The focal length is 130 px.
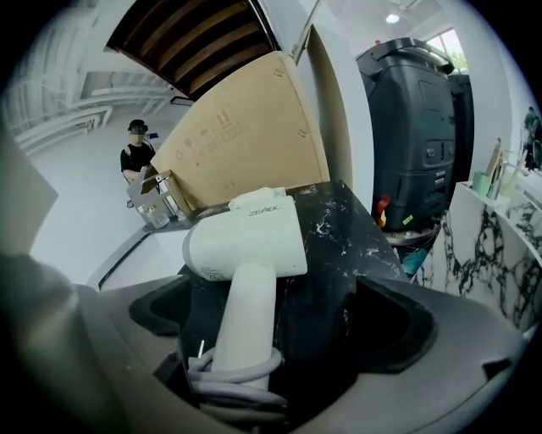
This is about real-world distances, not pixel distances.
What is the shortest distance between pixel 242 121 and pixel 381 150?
0.692 meters

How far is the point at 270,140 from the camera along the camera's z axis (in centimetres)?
25.2

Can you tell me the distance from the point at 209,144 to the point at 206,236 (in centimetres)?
26.8

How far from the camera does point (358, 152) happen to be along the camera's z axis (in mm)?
403

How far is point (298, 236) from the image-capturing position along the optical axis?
3.79 inches

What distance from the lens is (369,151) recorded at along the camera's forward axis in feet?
1.271

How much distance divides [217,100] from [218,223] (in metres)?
0.269

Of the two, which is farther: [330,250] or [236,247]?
[330,250]

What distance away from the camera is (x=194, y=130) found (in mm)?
254

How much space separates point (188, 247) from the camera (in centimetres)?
11.5

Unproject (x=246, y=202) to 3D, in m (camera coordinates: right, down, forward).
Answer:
(-0.051, -0.025, 0.266)

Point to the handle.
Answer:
[246,314]

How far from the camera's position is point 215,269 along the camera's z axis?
0.363ft

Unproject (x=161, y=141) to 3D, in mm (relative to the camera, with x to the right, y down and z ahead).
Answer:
(-2361, -1583, 2051)

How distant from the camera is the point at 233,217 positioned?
0.371ft

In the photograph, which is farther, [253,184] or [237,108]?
[253,184]

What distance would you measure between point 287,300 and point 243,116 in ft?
1.025

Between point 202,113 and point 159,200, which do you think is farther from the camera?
point 159,200
